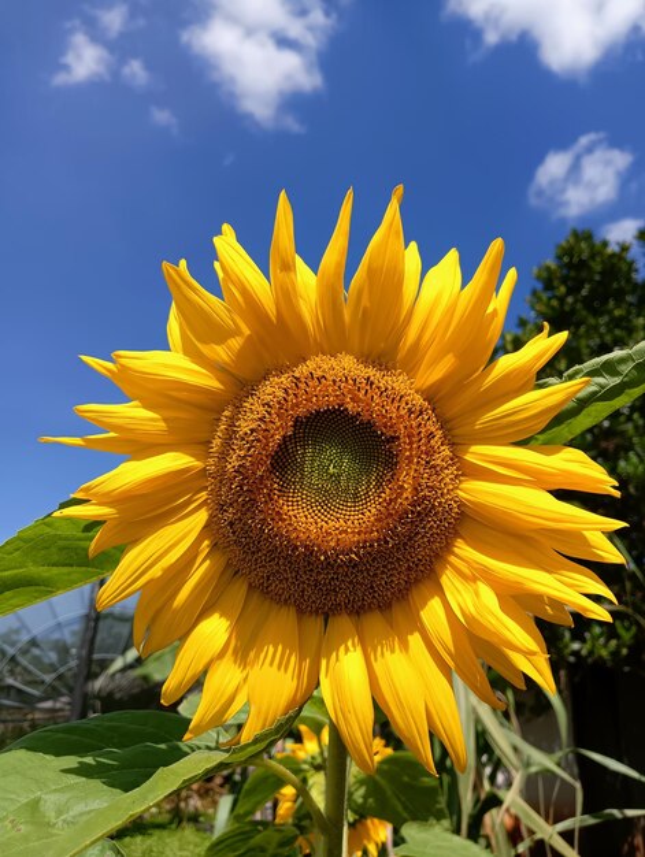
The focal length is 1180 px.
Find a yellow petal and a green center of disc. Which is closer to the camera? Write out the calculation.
Yellow petal: at (432, 682), depth ≈ 51.0 cm
Green center of disc: at (333, 463), depth ≈ 56.6 cm
Compare the depths: 51.0 < 56.6
Closer: yellow petal
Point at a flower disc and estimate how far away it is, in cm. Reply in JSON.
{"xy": [333, 486], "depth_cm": 56.3}
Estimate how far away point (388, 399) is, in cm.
54.8
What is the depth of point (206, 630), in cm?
53.6
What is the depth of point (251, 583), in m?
0.548
